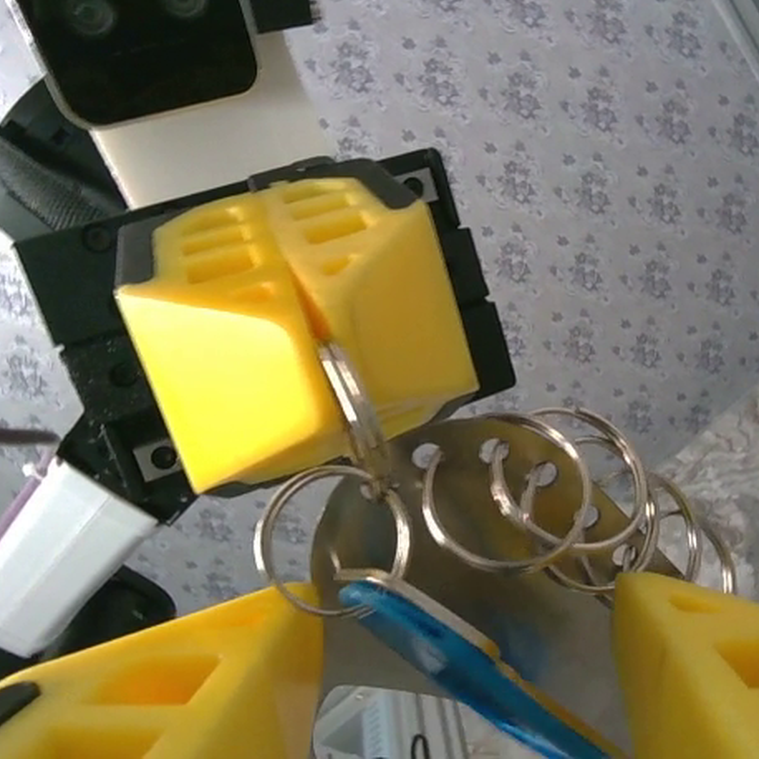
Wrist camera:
> Which side of the fingers is the blue key @ 423,623 on, and how far over?
Just about 0.2 inches to the left.
